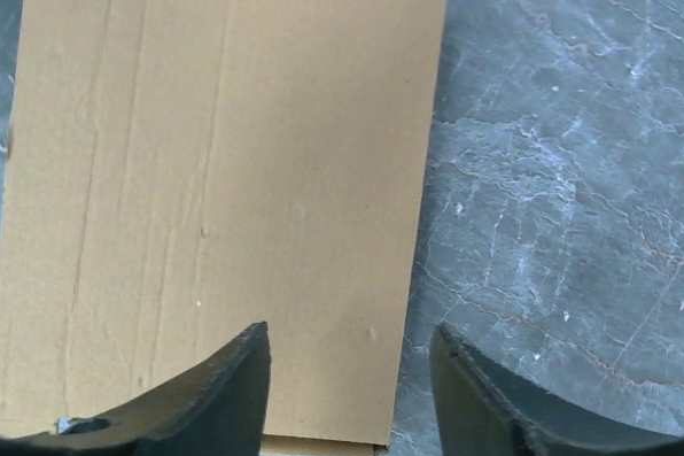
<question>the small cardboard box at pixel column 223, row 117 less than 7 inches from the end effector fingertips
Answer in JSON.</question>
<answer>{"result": true}</answer>
